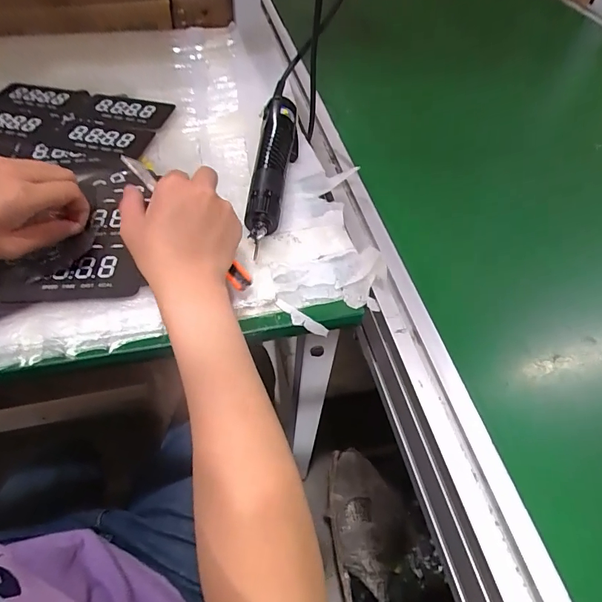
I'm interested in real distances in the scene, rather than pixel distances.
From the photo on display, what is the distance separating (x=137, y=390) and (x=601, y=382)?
146.7cm

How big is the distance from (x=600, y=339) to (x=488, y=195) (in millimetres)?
639

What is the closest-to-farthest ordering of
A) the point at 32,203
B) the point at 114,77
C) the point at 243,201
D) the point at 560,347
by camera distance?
1. the point at 32,203
2. the point at 243,201
3. the point at 114,77
4. the point at 560,347

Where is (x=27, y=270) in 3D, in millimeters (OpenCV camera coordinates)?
(-235, -26, 361)

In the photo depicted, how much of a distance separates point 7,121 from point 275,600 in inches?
21.48

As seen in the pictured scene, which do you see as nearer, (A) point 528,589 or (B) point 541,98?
(A) point 528,589

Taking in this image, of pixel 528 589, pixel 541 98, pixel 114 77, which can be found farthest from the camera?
pixel 541 98

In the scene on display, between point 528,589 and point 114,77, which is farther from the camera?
point 114,77

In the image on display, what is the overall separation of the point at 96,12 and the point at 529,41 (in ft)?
2.822

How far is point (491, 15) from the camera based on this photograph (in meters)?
0.720

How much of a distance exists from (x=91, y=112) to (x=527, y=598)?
2.040 feet

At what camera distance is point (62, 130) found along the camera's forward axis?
48.1cm

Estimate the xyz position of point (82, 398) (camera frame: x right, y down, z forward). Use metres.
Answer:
(-0.535, 0.239, 1.031)

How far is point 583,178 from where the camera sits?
1.131 m

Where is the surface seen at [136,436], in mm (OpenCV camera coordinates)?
(-406, 334, 1039)

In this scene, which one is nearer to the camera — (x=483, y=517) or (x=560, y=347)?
(x=483, y=517)

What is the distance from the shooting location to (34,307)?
1.129 ft

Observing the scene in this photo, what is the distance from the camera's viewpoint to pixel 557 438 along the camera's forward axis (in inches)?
64.47

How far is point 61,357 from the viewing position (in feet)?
1.080

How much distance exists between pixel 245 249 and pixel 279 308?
0.231 feet

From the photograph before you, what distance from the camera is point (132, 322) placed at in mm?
350

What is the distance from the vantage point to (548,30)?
80.3cm

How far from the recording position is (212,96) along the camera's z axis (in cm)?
54.3
